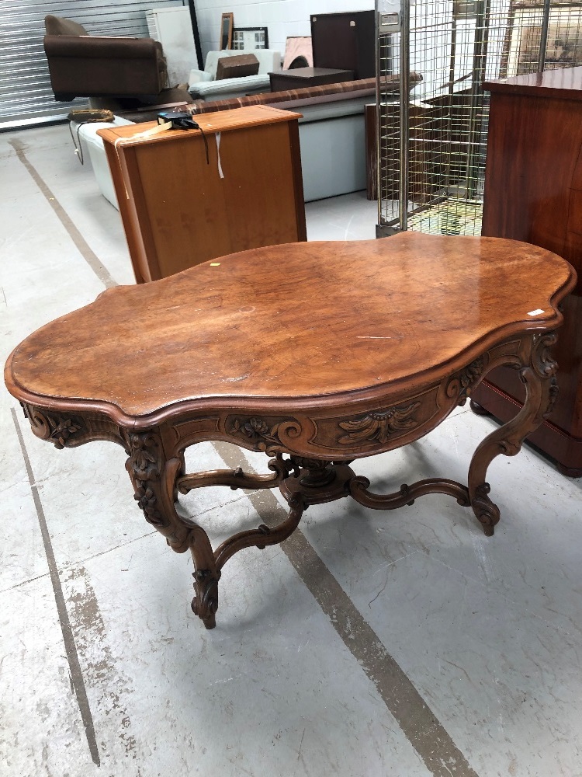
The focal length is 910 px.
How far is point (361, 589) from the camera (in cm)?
257.2
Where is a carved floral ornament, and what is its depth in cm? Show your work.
Pixel: (145, 474)
Edges: (140, 433), (154, 525)
Apparent size = √((154 - 140)² + (525 - 433)²) = 93 px
True size ≈ 22.5 cm
Distance from the camera = focal length × true size / apparent size = 910 × 22.5 / 93 = 220.2 cm
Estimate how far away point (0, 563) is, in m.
2.778
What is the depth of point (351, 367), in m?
2.171
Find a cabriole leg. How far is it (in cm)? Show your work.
Pixel: (515, 427)
Edges: (475, 514), (556, 336)
Apparent size = √((556 - 475)² + (514 - 336)²) = 196 px
True size ≈ 54.0 cm
Distance from the camera = focal length × true size / apparent size = 910 × 54.0 / 196 = 250.7 cm
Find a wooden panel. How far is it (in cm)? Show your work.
Pixel: (208, 189)
Edges: (121, 211), (299, 163)
Apparent size = √((299 - 121)² + (211 - 163)²) = 184 px
True size ≈ 80.9 cm
Distance from the camera = focal length × true size / apparent size = 910 × 80.9 / 184 = 400.1 cm
